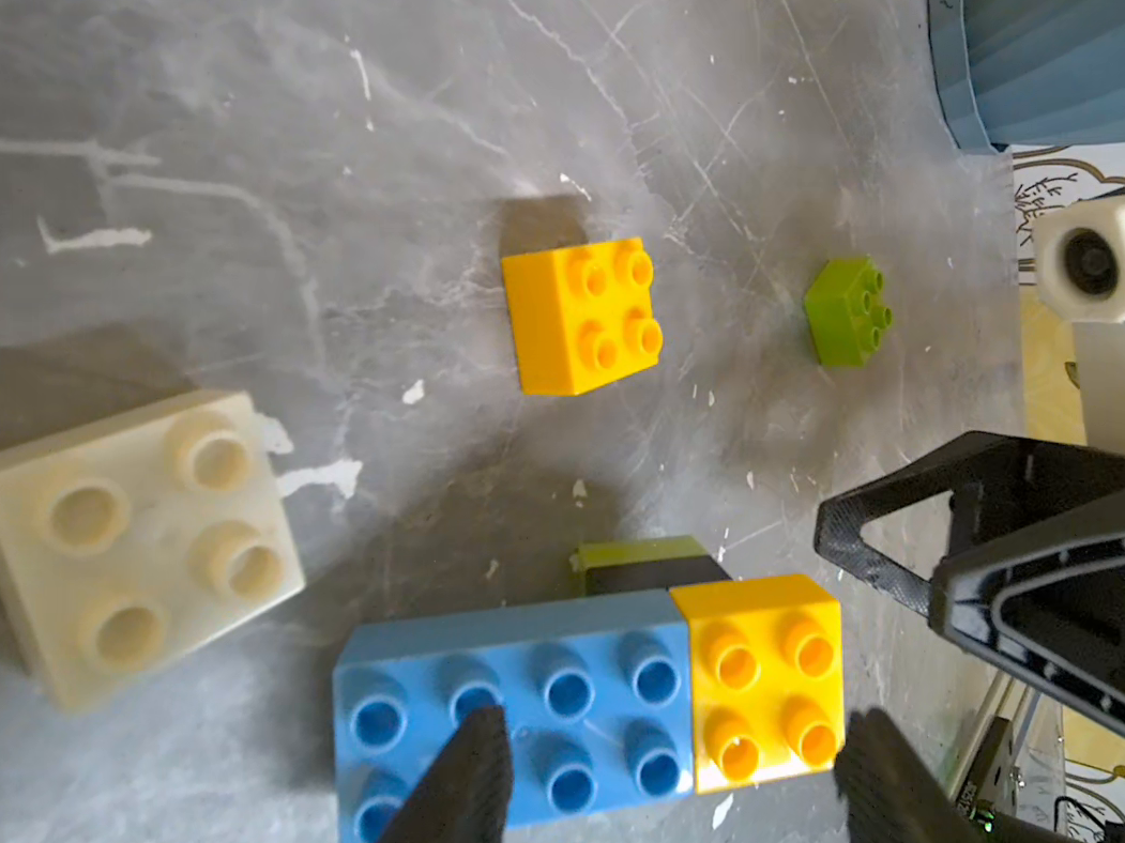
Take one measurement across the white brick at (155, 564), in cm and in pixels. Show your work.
Actual size ~ 3.3 cm
Endpoints: (101, 420), (189, 652)
Size in pixels = sqrt((189 - 101)**2 + (652 - 420)**2) = 248 px
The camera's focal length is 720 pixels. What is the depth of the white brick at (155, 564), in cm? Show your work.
Depth = focal length * actual size / size in pixels = 720 * 3.3 / 248 = 9.6 cm
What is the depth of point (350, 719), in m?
0.117
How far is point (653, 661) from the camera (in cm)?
12.9
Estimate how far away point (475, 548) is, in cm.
16.3
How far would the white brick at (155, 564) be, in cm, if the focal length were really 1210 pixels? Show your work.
Depth = focal length * actual size / size in pixels = 1210 * 3.3 / 248 = 16.1 cm
